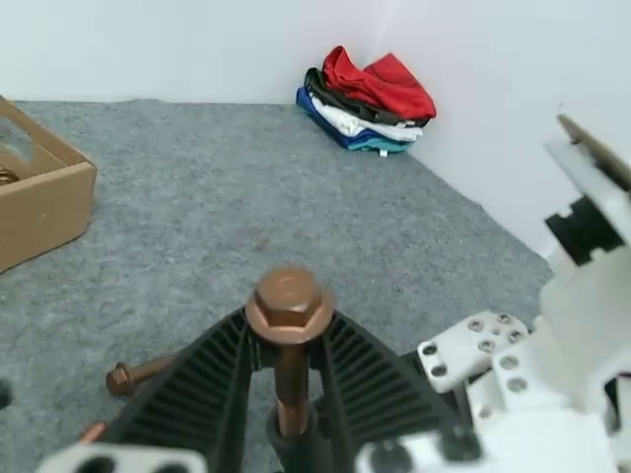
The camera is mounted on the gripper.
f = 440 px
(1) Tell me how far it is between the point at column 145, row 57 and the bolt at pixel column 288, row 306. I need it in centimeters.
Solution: 50.0 cm.
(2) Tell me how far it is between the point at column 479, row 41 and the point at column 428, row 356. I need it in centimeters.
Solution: 60.3 cm.
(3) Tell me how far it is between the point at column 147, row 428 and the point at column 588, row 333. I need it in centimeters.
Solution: 11.7 cm.
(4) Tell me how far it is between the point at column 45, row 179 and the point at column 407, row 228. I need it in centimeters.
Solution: 40.3 cm.
